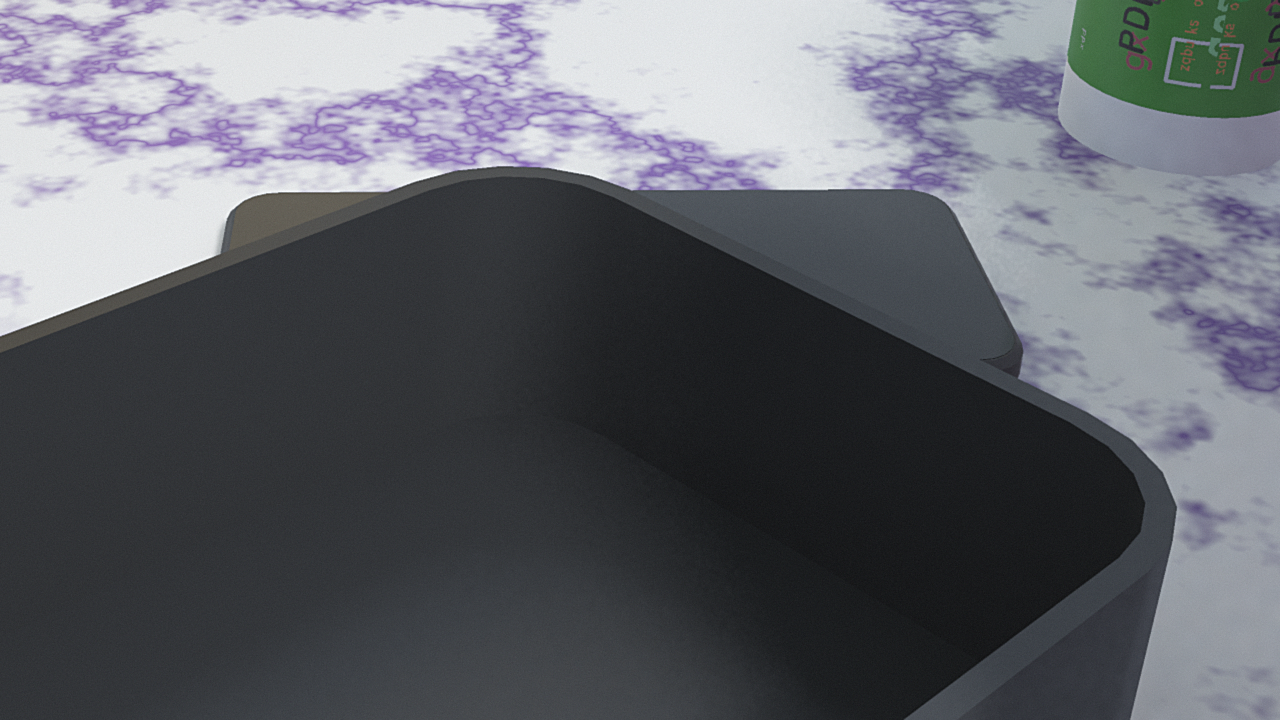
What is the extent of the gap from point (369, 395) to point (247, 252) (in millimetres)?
41

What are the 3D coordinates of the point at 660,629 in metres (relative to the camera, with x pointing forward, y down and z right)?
(0.298, 0.042, 0.003)

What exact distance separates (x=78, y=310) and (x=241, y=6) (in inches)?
10.06

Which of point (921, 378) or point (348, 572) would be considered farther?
point (348, 572)

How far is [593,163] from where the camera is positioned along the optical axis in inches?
17.51

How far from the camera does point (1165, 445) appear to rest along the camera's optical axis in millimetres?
354

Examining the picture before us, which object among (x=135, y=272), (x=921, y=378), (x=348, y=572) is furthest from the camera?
(x=135, y=272)

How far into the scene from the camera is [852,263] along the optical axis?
0.392m

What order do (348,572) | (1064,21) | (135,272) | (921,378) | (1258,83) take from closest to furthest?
(921,378), (348,572), (135,272), (1258,83), (1064,21)

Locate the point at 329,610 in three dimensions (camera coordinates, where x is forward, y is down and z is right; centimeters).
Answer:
(29.8, 3.9, -4.8)

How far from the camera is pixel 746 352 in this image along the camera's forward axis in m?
0.308

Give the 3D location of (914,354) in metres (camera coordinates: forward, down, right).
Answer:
(0.282, -0.001, 0.040)

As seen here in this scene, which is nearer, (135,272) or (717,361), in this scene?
(717,361)

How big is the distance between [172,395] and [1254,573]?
180 millimetres

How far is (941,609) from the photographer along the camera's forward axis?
0.297 m

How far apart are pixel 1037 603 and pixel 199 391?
0.132 metres

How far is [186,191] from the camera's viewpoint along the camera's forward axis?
1.390ft

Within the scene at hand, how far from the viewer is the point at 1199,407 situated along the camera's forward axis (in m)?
0.366

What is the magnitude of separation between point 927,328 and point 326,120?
16.6 centimetres

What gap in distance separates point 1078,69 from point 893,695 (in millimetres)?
223

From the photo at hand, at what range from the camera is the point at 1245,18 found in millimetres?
433

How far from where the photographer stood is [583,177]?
1.062 feet

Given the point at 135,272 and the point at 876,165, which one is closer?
the point at 135,272
